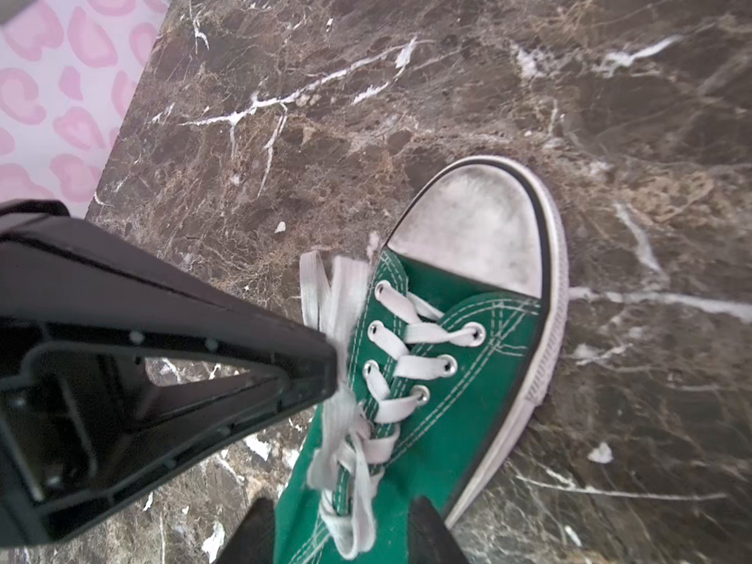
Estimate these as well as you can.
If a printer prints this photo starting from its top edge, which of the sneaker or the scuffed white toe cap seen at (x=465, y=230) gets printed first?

The scuffed white toe cap.

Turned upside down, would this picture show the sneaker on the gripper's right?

No.

